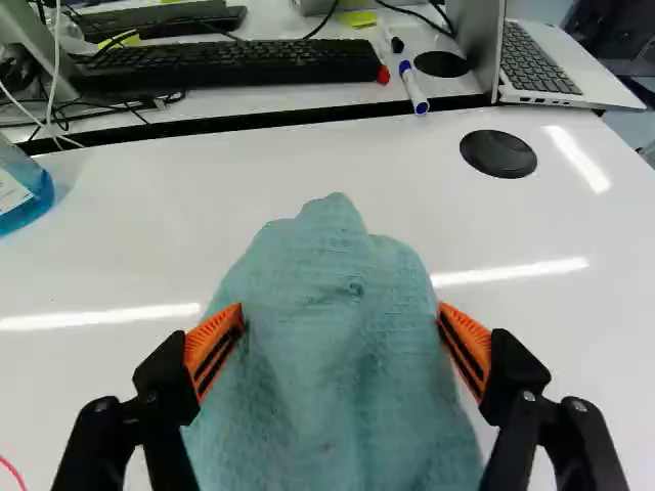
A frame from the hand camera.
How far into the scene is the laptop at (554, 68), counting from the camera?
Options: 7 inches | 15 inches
15 inches

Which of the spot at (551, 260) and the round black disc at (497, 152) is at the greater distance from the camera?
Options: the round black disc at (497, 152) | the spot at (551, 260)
the round black disc at (497, 152)

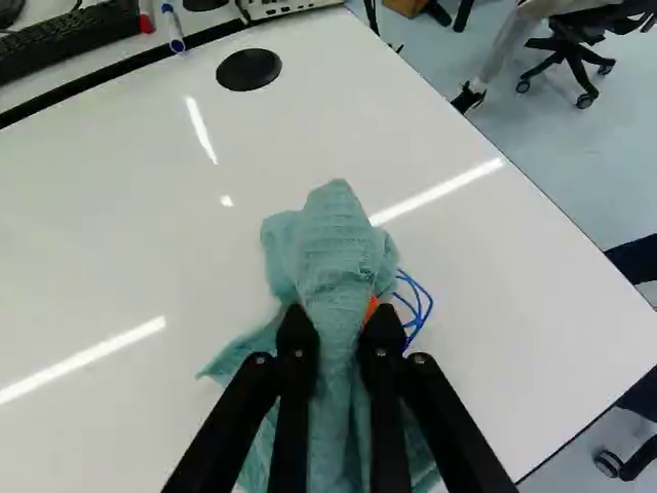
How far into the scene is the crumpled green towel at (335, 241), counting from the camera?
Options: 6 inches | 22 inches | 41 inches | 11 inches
6 inches

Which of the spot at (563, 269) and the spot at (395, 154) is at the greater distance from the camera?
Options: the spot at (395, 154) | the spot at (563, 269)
the spot at (395, 154)

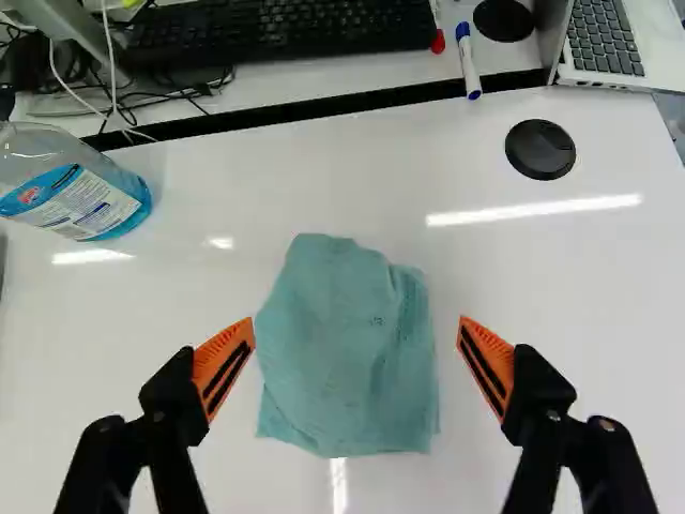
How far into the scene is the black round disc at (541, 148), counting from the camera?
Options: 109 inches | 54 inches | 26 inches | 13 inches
13 inches

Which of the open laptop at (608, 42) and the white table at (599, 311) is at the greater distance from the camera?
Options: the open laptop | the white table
the open laptop

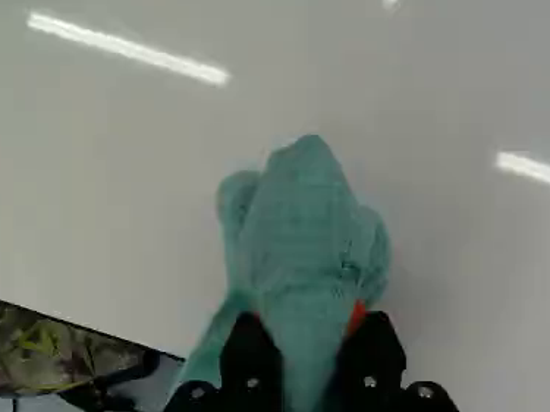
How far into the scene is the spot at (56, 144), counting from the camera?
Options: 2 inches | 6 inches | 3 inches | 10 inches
10 inches

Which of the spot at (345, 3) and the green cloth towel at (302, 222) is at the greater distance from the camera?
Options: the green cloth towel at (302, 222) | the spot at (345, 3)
the spot at (345, 3)

